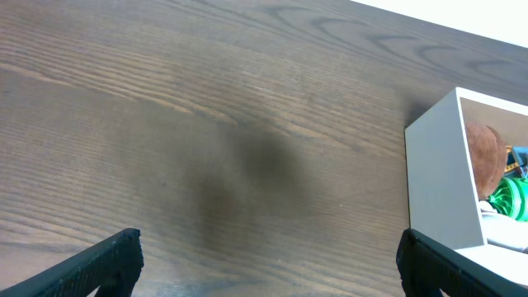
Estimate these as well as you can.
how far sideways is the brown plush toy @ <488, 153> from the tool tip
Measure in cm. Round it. right by 25 cm
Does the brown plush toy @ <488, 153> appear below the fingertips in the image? no
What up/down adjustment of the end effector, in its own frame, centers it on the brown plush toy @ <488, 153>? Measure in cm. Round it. down by 6 cm
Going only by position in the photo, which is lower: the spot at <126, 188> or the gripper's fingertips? the gripper's fingertips
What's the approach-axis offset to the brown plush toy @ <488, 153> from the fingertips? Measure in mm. about 197 mm
